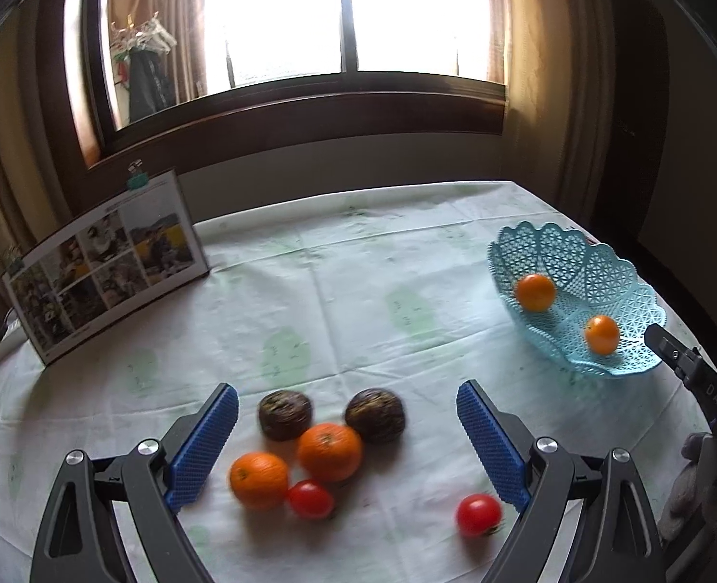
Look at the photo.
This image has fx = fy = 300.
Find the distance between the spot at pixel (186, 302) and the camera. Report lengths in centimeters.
Roughly 30.2 cm.
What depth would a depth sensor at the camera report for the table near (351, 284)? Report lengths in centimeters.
Looks like 31.3 cm.
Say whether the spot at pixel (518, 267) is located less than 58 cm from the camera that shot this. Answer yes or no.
yes
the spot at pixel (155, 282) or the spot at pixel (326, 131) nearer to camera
The spot at pixel (155, 282) is nearer the lens.
